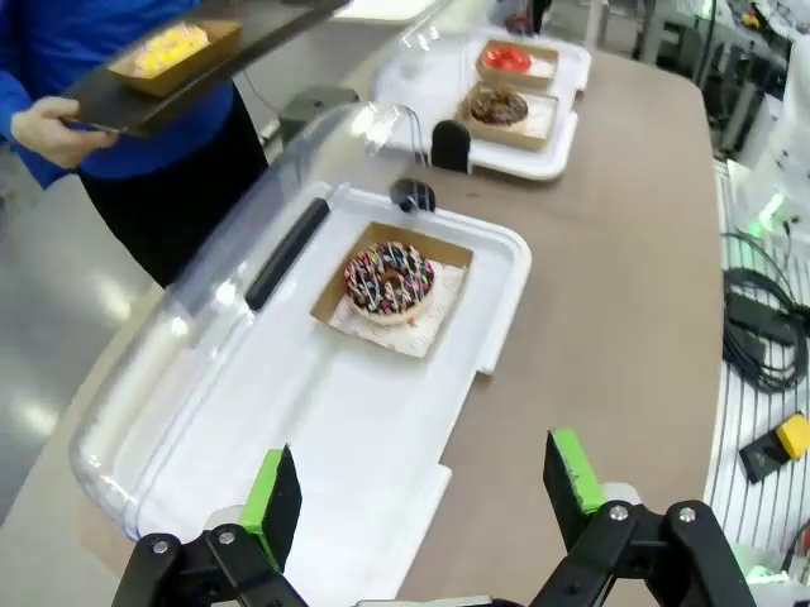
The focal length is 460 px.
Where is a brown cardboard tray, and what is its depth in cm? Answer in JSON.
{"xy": [529, 135], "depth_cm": 60.3}
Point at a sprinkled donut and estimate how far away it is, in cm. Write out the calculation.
Pixel: (389, 278)
Edge pixels: (360, 312), (420, 253)
Size in pixels = √((420 − 360)² + (312 − 253)²) = 84 px
Physical size ≈ 8.9 cm
Depth = focal length × physical size / size in pixels = 460 × 8.9 / 84 = 48.7 cm
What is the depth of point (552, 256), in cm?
52.8
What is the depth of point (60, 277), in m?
1.80
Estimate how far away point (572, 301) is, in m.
0.49
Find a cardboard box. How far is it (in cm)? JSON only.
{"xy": [544, 57], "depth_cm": 77.6}
